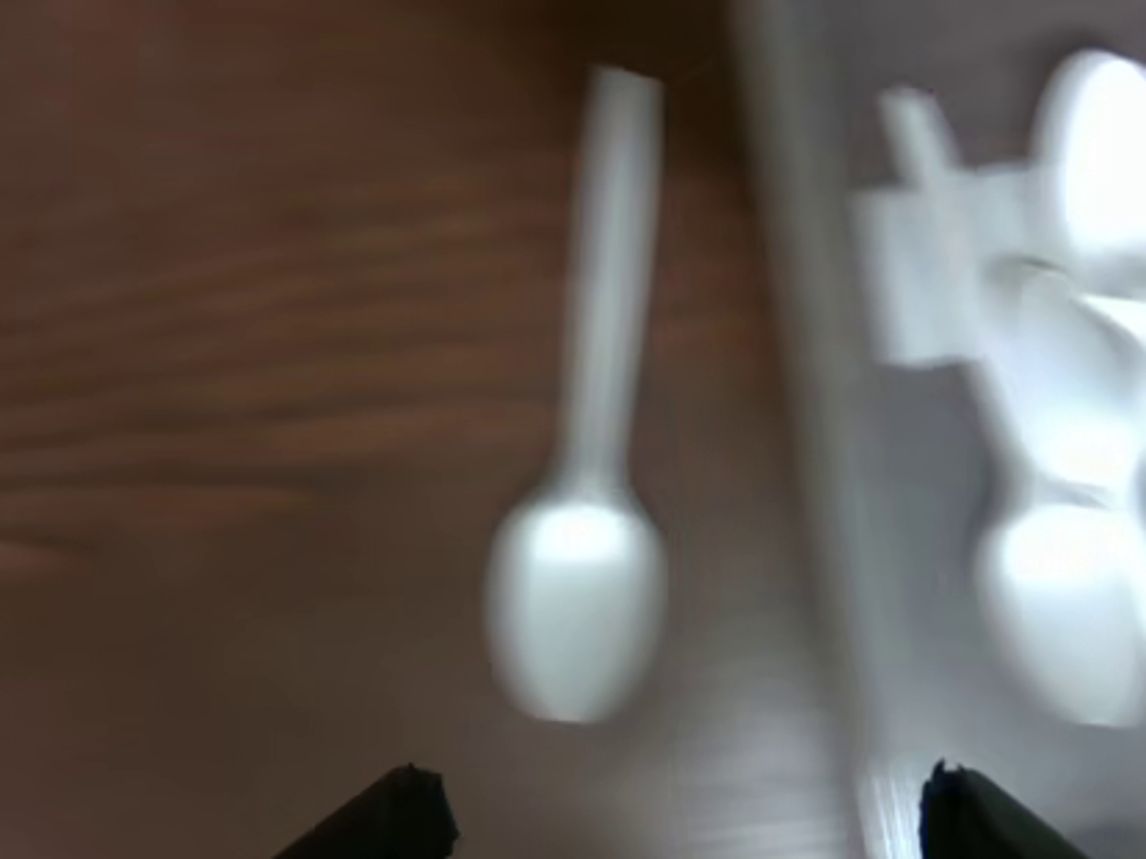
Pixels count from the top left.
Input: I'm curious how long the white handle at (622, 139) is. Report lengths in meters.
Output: 0.10 m
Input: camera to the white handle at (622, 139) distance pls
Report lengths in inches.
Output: 9 in
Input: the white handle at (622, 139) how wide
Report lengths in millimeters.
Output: 19 mm
